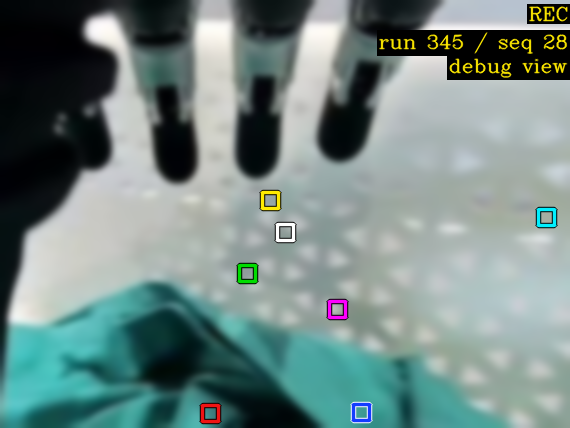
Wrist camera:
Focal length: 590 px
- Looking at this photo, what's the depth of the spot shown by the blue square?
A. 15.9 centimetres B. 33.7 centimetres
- A.
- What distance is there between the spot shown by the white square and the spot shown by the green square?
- 2.5 centimetres
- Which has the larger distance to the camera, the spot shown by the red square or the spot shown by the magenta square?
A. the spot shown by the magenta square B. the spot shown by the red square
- A.
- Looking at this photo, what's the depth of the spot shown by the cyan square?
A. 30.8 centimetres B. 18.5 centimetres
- B.
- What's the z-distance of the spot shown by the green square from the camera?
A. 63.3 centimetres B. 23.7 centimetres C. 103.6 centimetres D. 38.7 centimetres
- B.
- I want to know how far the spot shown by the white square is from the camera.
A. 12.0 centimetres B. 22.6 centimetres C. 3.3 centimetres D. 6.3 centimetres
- B.
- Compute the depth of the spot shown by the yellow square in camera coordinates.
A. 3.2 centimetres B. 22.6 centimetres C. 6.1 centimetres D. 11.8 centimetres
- B.
